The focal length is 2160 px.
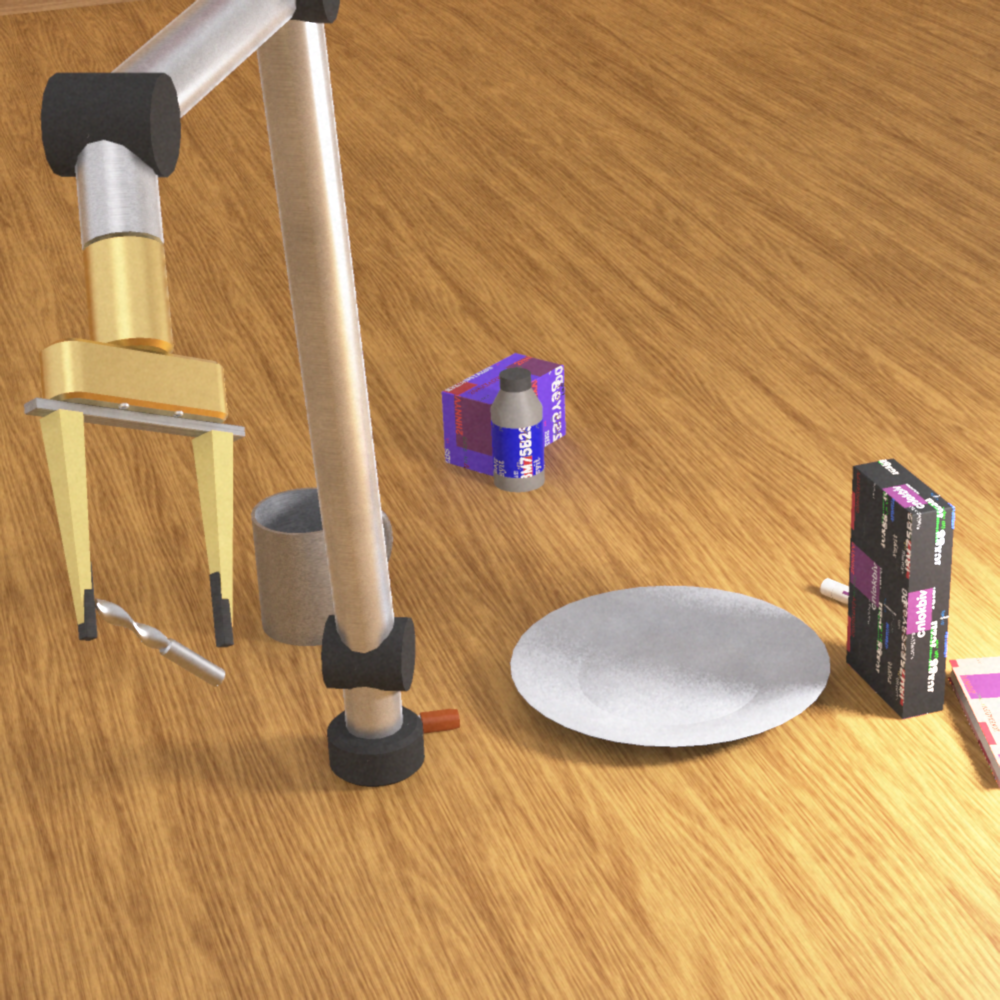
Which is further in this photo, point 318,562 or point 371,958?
point 318,562

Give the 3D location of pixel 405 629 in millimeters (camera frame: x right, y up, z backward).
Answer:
(-69, -95, -1580)

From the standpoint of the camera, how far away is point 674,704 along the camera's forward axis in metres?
1.693

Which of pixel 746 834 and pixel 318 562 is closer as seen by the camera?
pixel 746 834

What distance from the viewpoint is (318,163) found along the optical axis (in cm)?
134.7

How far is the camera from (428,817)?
1573mm

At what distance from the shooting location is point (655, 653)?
5.793 feet

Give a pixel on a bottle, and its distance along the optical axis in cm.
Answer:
[517, 433], 203.3 cm

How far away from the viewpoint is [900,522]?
63.39 inches

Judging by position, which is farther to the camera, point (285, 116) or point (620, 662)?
point (620, 662)

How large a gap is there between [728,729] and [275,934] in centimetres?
39.1

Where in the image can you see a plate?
[670,666]

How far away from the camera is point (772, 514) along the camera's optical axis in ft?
6.547

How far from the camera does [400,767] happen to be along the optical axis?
1607mm

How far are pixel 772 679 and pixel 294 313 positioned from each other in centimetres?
52.9

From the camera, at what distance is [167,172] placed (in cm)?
116.0

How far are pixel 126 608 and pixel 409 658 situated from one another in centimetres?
38.3

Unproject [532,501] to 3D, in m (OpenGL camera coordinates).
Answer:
(0.031, -0.001, -2.041)

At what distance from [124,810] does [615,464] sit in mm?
694
